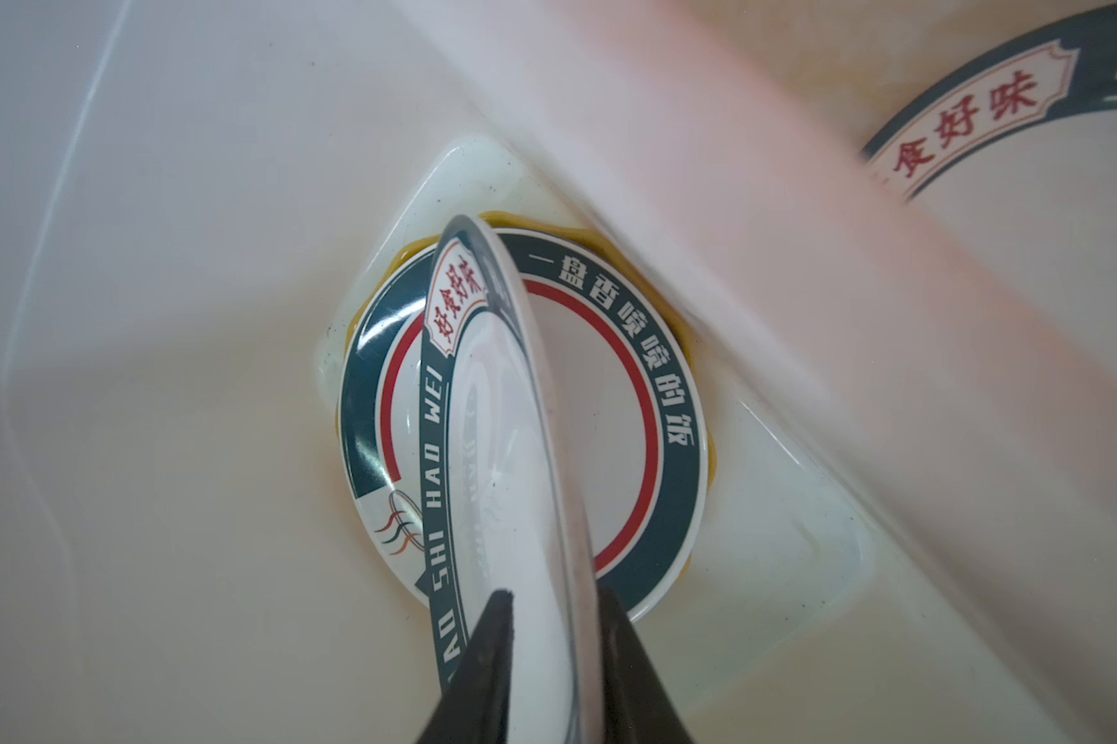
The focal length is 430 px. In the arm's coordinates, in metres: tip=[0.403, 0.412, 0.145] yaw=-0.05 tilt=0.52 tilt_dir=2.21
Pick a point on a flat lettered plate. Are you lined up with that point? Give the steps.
Flat lettered plate: pixel (660, 372)
Going straight down, the gripper lands at: (561, 594)
Offset right in the image ≈ 0.015 m
Offset up in the image ≈ 0.047 m
Image right, in the arm's axes = (cos(yaw), sin(yaw)) = (cos(-0.05), sin(-0.05)) = (0.999, -0.050)
Image up, in the arm's axes = (-sin(yaw), cos(yaw)) = (0.050, 0.999)
Move = offset right × image right + offset up × image up = 0.015 × (0.999, -0.050) + 0.047 × (0.050, 0.999) = (0.017, 0.046) m
New position = tip + move = (0.403, 0.412) + (0.017, 0.046) = (0.420, 0.458) m
Distance to move = √(0.017² + 0.046²) = 0.049 m
Lined up (within 0.02 m)? 0.049 ≥ 0.02, so no
